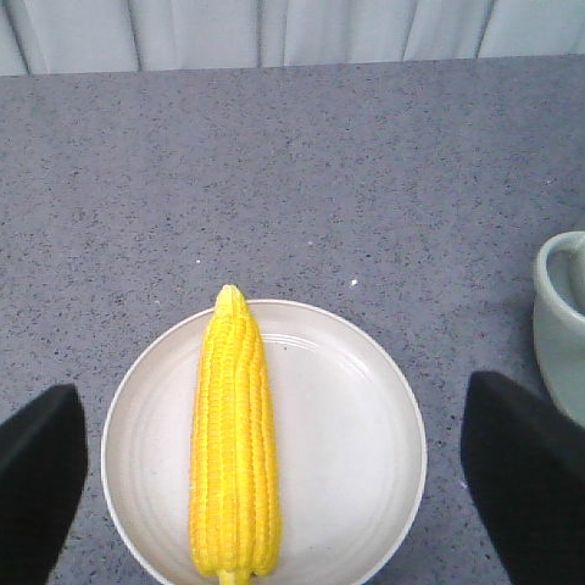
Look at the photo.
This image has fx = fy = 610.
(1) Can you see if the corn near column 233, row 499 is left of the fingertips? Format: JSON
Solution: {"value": true}
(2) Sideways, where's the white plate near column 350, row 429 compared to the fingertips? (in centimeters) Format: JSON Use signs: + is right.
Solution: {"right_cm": 5.5}
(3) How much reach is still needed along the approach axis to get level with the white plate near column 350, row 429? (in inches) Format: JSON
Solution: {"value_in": 8.8}
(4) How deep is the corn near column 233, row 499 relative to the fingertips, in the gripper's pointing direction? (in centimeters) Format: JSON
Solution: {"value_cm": 15.4}
